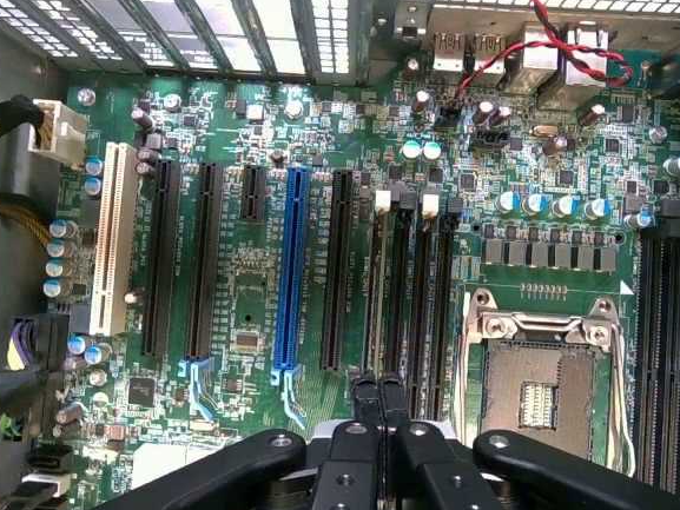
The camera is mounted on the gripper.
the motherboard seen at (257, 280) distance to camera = 8.5 inches
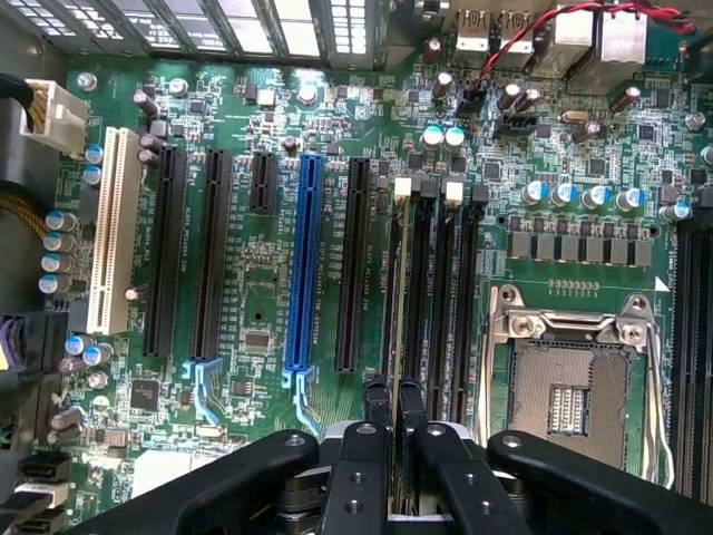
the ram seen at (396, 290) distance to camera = 7.4 inches
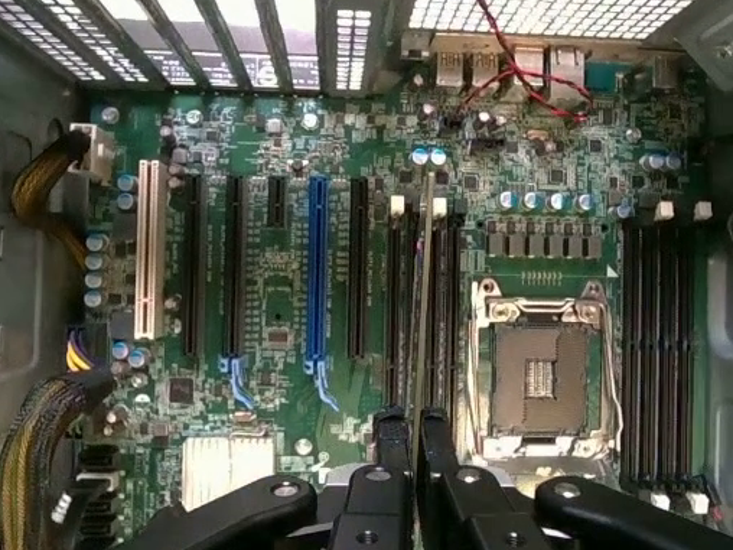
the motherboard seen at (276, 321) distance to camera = 11.3 inches
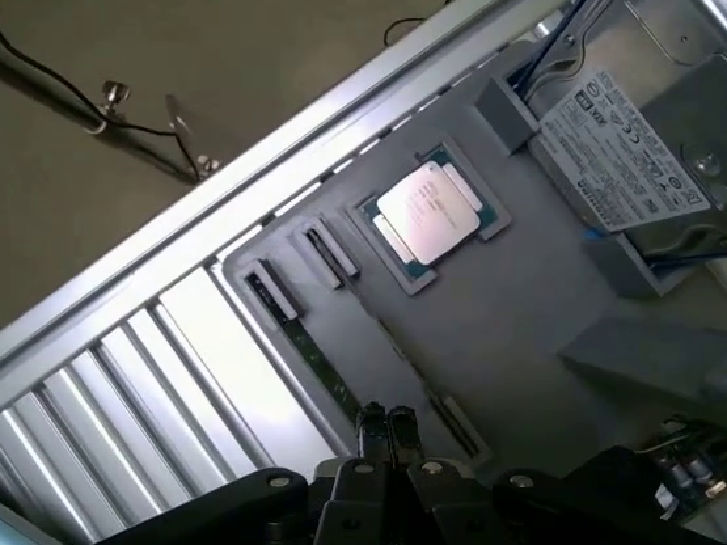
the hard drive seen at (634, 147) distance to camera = 7.5 inches
